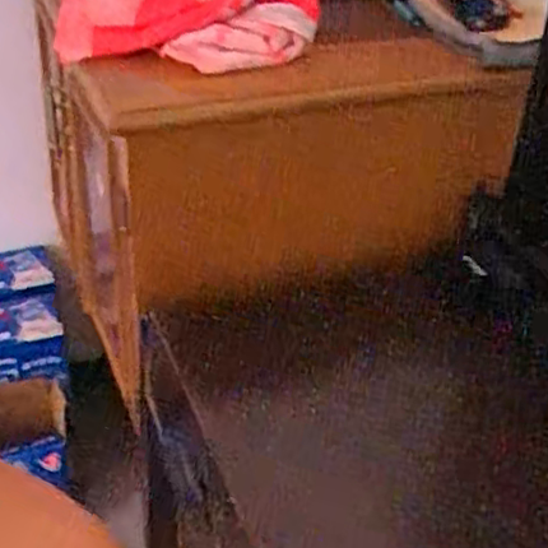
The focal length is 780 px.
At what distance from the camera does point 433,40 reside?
90.7 centimetres

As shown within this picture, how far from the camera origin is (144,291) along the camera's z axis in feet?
3.04

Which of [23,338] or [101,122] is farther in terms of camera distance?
[23,338]

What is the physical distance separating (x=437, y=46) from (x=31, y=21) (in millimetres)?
609

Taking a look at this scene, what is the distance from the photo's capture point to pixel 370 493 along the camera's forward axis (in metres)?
0.93

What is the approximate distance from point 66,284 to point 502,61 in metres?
0.88

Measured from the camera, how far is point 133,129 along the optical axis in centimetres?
82.2

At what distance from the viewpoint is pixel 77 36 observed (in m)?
0.82

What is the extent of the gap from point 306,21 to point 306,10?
0.01m

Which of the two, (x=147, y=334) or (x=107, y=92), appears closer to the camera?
(x=107, y=92)

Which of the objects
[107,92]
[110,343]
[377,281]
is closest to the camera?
[107,92]

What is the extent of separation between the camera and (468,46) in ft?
2.90

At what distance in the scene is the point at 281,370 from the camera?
926 millimetres

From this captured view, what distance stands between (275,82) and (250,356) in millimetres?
322

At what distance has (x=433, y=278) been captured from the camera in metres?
0.87

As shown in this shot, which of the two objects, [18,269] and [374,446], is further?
[18,269]

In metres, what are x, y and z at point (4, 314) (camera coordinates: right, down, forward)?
(-0.473, 0.070, 1.382)

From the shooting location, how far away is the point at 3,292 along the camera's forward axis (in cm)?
142.4

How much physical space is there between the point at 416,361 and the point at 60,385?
2.526 ft

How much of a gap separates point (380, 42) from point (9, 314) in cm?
83.2

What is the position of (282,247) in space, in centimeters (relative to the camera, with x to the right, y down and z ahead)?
(1.0, -3.0, 88.5)

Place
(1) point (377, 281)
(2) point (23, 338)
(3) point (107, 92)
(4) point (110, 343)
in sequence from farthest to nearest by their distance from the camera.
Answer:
(2) point (23, 338), (4) point (110, 343), (1) point (377, 281), (3) point (107, 92)

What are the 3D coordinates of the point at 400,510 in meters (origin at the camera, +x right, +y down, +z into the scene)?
(0.146, 0.271, 0.890)
